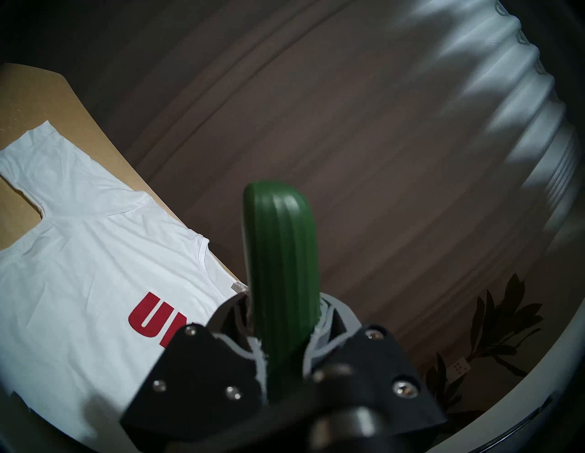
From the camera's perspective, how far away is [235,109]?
0.91 metres

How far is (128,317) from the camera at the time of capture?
0.21 metres

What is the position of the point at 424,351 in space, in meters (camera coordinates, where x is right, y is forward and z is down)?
(0.814, 1.185, 0.750)

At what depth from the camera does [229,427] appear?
1.73 inches

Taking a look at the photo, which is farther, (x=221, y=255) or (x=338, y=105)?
(x=221, y=255)

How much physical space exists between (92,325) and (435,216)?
4.057 feet

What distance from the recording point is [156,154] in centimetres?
93.5

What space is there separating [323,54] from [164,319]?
42.74 inches

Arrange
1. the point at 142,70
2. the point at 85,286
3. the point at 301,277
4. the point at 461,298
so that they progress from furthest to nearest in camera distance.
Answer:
the point at 461,298
the point at 142,70
the point at 85,286
the point at 301,277

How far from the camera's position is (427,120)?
0.94m

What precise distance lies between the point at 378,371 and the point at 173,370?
0.06 meters

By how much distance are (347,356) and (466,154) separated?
1.30 meters

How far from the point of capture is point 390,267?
3.512 feet

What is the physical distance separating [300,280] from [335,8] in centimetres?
123.1

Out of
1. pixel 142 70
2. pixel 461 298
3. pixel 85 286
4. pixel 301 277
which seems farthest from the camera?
pixel 461 298

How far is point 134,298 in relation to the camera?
0.23 m

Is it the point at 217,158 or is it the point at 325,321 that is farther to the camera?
the point at 217,158

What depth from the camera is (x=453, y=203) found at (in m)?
1.00

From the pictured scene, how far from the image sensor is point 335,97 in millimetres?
914

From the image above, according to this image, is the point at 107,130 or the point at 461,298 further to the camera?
the point at 461,298

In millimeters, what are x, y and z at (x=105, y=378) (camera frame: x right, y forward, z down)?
(-153, 148, 129)

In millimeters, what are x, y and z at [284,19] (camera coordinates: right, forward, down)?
(-15, 815, -871)

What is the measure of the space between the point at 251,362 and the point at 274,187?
6.3cm
